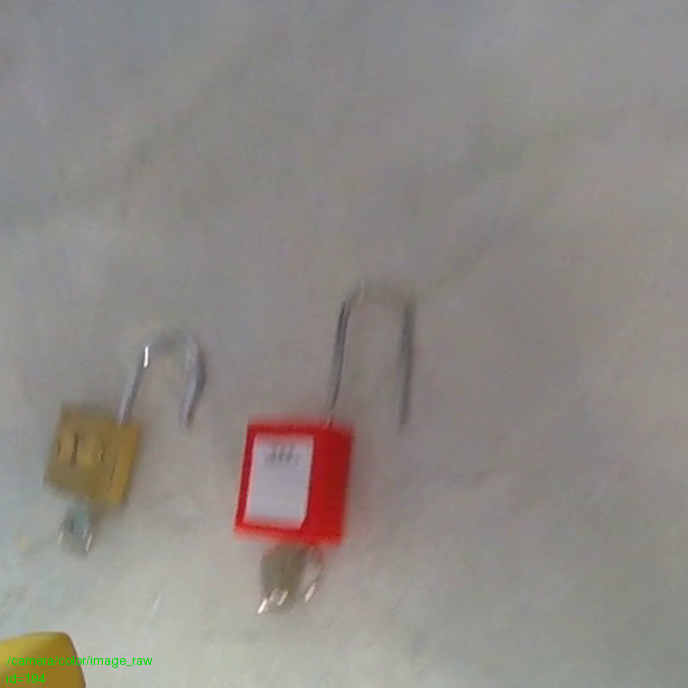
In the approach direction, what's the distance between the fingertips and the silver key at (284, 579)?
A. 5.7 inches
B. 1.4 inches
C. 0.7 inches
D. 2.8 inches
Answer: A.
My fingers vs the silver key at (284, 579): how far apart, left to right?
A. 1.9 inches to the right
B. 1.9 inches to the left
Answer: B.
